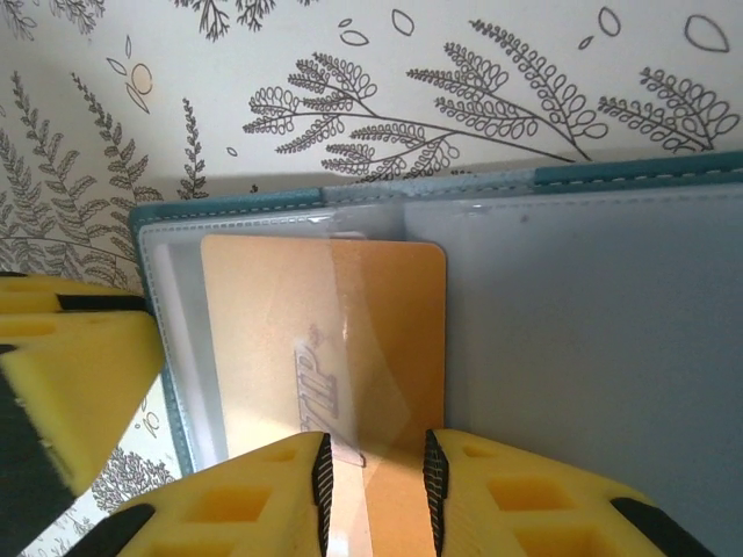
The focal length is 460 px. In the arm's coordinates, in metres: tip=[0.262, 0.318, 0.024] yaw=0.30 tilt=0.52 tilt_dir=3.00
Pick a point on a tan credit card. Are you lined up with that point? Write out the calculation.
Tan credit card: at (325, 338)
Going straight down, the gripper lands at: (385, 445)
Offset right in the image ≈ -0.013 m
Offset up in the image ≈ 0.022 m
Image right, in the arm's axes = (cos(yaw), sin(yaw)) = (cos(0.30), sin(0.30)) = (0.955, 0.296)
Image up, in the arm's axes = (-sin(yaw), cos(yaw)) = (-0.296, 0.955)
Move = offset right × image right + offset up × image up = -0.013 × (0.955, 0.296) + 0.022 × (-0.296, 0.955) = (-0.019, 0.017) m
Goal = tip + move = (0.262, 0.318) + (-0.019, 0.017) = (0.243, 0.335) m
Length of the move = √((-0.019)² + 0.017²) = 0.025 m
Lined up (within 0.02 m)? 0.025 ≥ 0.02, so no
